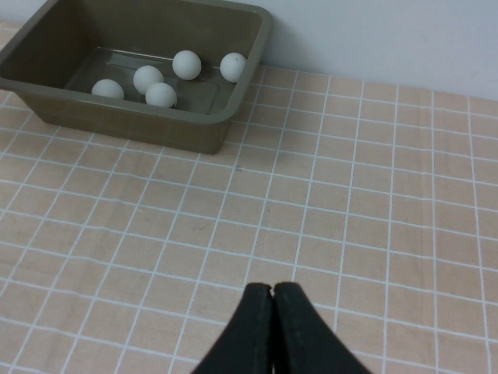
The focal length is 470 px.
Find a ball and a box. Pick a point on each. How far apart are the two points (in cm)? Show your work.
Ball: at (185, 60), depth ≈ 64.4 cm
Box: at (86, 40), depth ≈ 69.3 cm
Difference in the image plane ≈ 15.8 cm
Depth difference = 69.3 - 64.4 = 4.9 cm
Distance = √(difference in the image plane² + depth difference²) = √(15.8² + 4.9²) = 16.5 cm
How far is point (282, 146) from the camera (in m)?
0.60
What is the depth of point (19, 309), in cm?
46.8
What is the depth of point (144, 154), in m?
0.59
